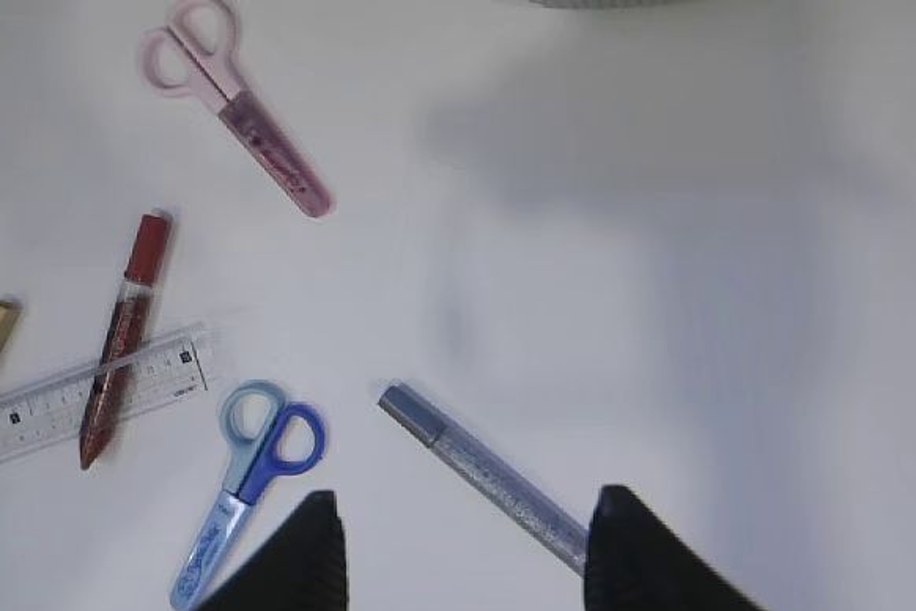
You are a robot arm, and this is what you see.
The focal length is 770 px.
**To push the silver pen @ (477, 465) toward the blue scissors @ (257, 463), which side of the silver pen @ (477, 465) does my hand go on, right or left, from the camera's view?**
right

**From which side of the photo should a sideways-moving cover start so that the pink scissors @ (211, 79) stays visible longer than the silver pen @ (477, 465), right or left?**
right

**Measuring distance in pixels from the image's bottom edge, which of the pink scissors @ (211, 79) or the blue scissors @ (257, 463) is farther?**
the pink scissors

